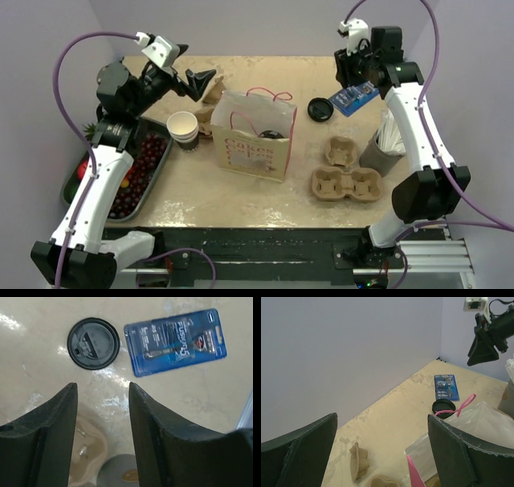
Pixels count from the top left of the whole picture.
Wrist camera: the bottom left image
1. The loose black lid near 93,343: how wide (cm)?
A grasp on the loose black lid near 93,343 requires a jaw opening of about 9.3 centimetres.
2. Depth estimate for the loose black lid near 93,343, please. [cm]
The camera sees the loose black lid near 93,343 at a depth of 39.2 centimetres.
